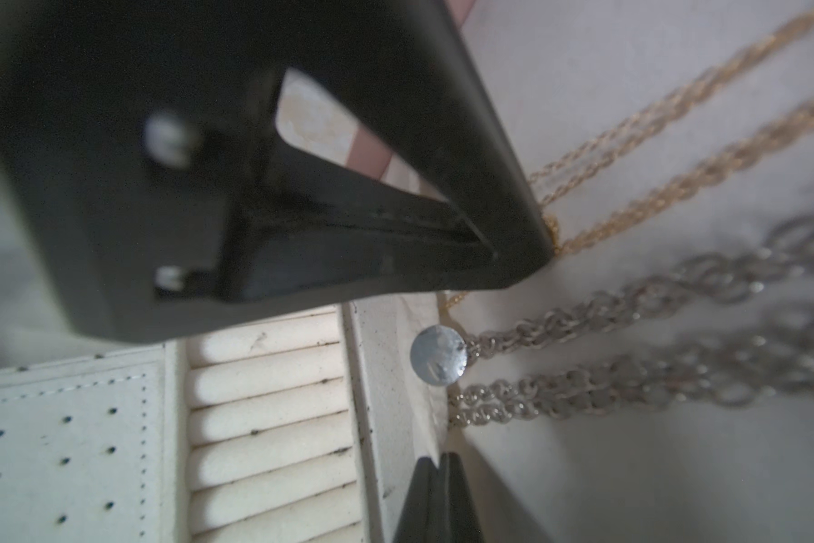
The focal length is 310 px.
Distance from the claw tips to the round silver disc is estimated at 3.2 centimetres.
